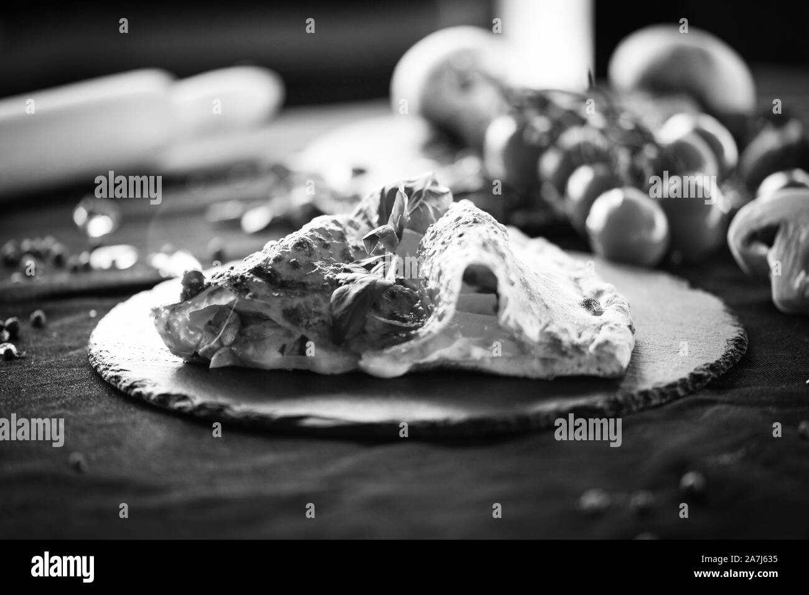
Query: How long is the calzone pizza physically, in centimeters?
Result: At full length, the calzone pizza measures close to 19.3 centimetres.
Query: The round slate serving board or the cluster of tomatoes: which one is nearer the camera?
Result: Of the round slate serving board and the cluster of tomatoes, nearest the camera position is the round slate serving board.
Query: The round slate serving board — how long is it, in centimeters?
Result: Lengthwise, the round slate serving board comes in at around 25.3 centimetres.
